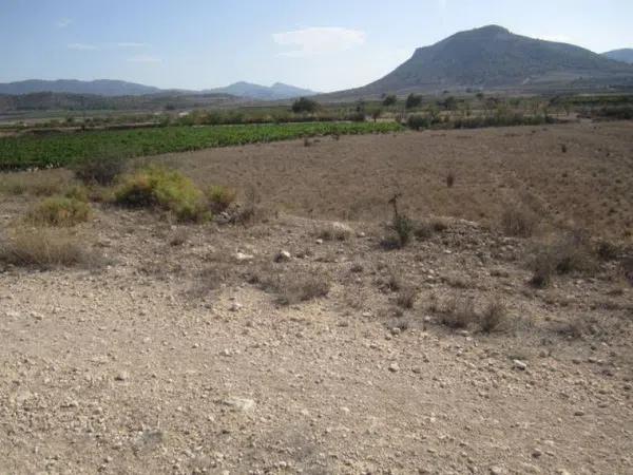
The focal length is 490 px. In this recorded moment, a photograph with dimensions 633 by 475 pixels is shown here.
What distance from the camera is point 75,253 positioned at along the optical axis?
7.66 meters

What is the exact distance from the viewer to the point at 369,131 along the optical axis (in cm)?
6994

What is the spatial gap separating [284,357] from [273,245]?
436 centimetres

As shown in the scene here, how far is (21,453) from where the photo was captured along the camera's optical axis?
11.4 ft

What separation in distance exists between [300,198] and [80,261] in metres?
16.5

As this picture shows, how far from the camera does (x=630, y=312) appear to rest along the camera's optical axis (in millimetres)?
6156

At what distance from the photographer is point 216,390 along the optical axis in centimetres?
431

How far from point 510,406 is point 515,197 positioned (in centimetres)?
2054

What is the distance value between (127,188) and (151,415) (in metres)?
9.24

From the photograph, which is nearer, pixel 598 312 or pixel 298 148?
pixel 598 312

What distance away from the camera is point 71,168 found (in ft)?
58.1

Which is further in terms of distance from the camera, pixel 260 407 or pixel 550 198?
pixel 550 198

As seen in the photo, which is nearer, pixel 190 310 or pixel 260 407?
pixel 260 407

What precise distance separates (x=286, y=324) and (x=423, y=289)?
7.54 feet

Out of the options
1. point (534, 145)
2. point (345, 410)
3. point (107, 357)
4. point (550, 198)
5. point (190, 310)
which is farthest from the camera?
point (534, 145)

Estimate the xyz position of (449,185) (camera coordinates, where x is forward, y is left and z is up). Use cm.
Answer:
(2578, -706, 276)

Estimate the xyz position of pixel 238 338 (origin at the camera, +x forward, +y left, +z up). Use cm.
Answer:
(532, 85, -110)

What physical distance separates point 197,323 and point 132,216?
6134 mm

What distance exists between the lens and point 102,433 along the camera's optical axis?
3695 millimetres

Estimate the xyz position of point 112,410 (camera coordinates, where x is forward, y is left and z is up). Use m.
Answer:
(3.98, 1.67, -1.41)

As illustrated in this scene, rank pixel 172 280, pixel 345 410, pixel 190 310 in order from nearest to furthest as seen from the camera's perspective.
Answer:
pixel 345 410 → pixel 190 310 → pixel 172 280

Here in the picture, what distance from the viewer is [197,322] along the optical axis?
224 inches

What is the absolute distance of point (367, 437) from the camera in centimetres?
372
